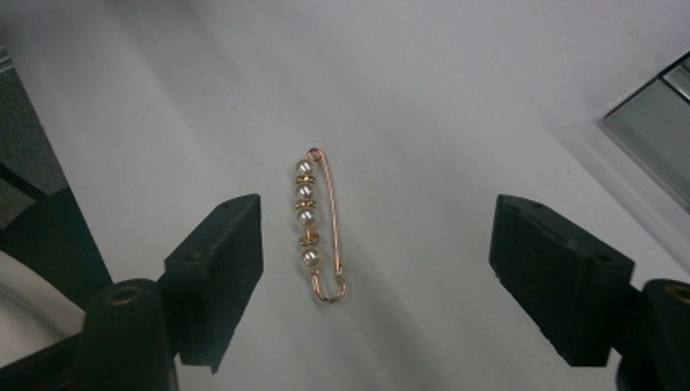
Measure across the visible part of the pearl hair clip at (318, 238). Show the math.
Actual size ≈ 7.5 cm
Edge pixels: (307, 154), (328, 303)
Apparent size = √((328 - 307)² + (303 - 154)²) = 150 px
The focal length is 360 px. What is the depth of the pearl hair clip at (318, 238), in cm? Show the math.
Distance = focal length · actual size / apparent size = 360 · 7.5 / 150 = 18.0 cm
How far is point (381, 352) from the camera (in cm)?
15.6
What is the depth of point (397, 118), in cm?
19.3
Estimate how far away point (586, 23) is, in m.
0.213
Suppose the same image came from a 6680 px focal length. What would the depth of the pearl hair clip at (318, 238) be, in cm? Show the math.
Distance = focal length · actual size / apparent size = 6680 · 7.5 / 150 = 334.0 cm
